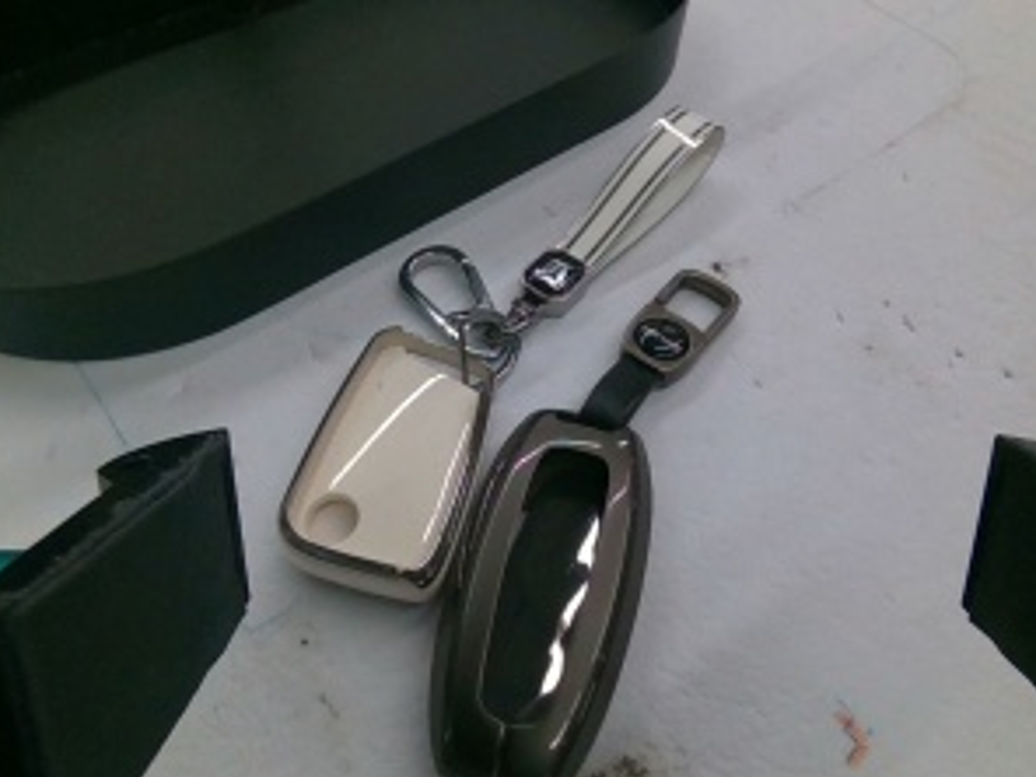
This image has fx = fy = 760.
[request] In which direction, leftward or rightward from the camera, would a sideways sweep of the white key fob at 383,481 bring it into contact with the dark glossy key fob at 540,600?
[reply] rightward
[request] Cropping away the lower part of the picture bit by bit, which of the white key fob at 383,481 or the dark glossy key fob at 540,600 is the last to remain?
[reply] the white key fob
